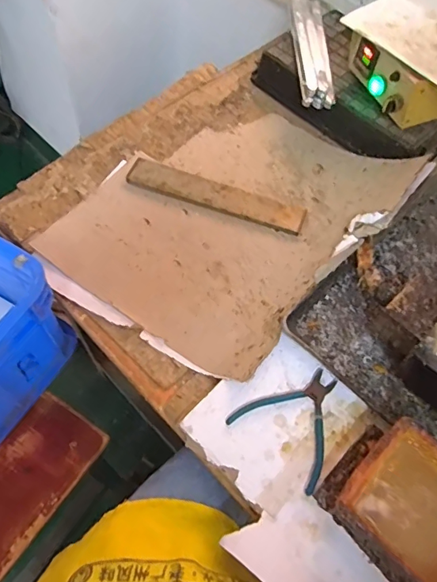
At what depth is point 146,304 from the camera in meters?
0.691

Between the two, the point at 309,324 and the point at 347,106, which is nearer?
the point at 309,324

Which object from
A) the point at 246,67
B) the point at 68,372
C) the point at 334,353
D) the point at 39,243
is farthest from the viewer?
the point at 68,372

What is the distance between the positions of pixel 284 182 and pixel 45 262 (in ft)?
1.388

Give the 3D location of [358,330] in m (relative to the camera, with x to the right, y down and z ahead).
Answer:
(0.198, 0.055, 0.647)

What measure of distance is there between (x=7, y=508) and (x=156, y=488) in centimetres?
21.5

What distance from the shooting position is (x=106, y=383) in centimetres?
140.2

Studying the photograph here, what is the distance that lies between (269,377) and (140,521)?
0.776ft

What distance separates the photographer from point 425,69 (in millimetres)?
722

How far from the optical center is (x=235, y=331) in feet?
2.178

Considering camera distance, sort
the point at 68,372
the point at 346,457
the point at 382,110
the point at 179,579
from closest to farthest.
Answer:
the point at 179,579
the point at 346,457
the point at 382,110
the point at 68,372

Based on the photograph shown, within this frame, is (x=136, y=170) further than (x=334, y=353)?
Yes

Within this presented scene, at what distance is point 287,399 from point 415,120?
53.2cm

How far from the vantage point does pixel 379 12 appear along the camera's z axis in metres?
0.791

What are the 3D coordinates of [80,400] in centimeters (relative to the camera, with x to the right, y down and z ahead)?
(-42.3, 33.5, 139.4)

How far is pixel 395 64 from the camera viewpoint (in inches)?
29.71

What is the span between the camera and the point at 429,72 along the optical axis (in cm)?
71.9

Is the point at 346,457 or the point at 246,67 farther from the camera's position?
the point at 246,67

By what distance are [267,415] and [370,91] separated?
0.595 metres

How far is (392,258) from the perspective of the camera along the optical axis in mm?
713

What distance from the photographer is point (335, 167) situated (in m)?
0.838

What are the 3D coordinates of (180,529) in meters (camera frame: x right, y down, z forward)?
(-0.045, 0.282, 0.530)

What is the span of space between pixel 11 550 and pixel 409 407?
0.555m
